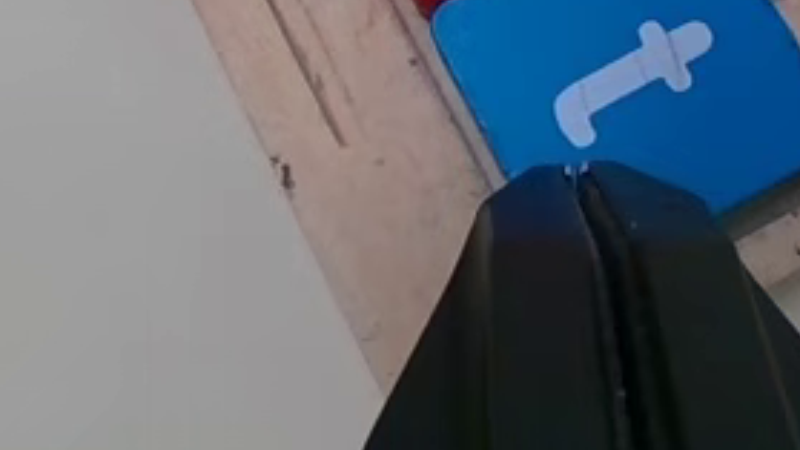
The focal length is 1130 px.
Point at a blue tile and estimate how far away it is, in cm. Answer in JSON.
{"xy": [632, 47], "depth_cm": 10.6}
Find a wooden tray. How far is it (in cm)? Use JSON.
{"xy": [319, 38], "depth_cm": 11.5}
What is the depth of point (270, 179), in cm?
11.6
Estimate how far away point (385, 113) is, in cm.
11.2
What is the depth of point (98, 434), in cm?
11.1
